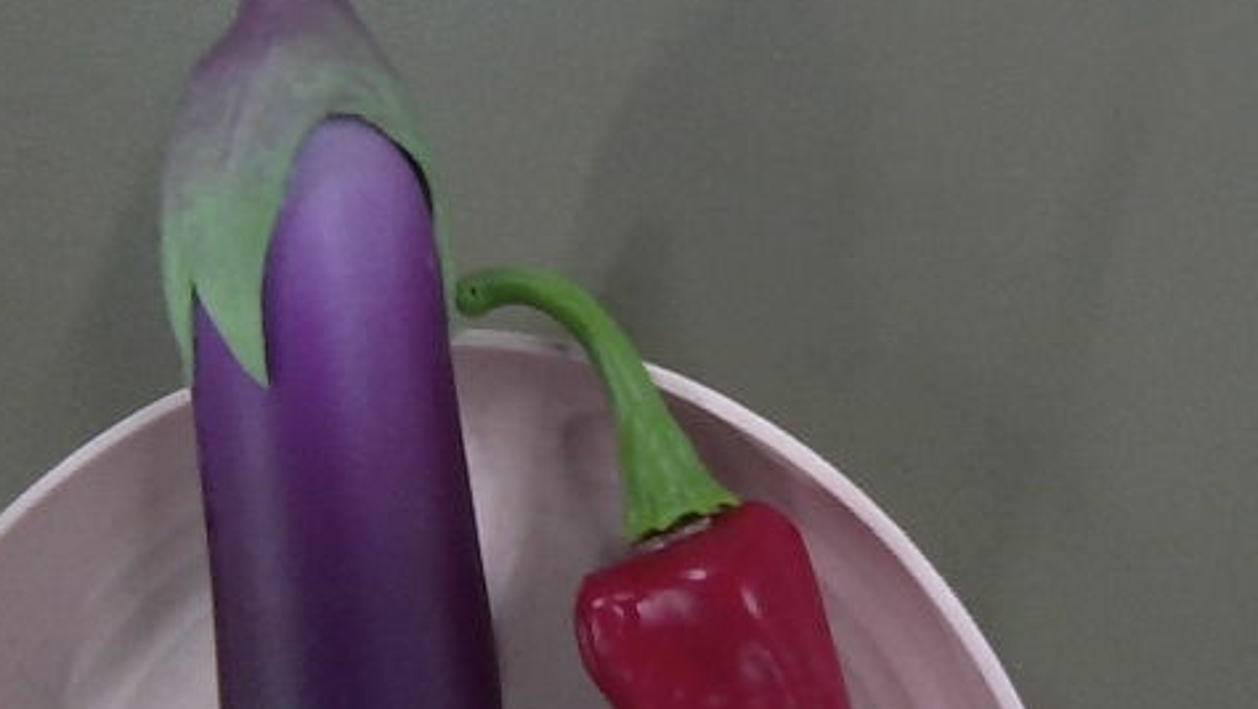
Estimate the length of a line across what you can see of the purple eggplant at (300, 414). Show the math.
True size ≈ 3.3 cm
Endpoints: (195, 425), (454, 400)
Size in the image = √((454 - 195)² + (425 - 400)²) = 260 px
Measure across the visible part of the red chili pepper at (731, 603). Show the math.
True size ≈ 3.5 cm
Endpoints: (581, 651), (814, 578)
Size in the image = √((814 - 581)² + (651 - 578)²) = 244 px
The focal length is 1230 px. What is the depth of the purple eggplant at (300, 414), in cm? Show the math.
Distance = focal length × true size / size in the image = 1230 × 3.3 / 260 = 15.6 cm
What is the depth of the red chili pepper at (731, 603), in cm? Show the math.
Distance = focal length × true size / size in the image = 1230 × 3.5 / 244 = 17.6 cm
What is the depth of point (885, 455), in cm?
21.2
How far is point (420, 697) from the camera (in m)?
0.162
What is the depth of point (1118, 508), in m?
0.205
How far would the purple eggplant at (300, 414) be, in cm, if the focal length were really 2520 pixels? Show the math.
Distance = focal length × true size / size in the image = 2520 × 3.3 / 260 = 32.0 cm
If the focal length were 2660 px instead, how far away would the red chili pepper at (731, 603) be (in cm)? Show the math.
Distance = focal length × true size / size in the image = 2660 × 3.5 / 244 = 38.2 cm
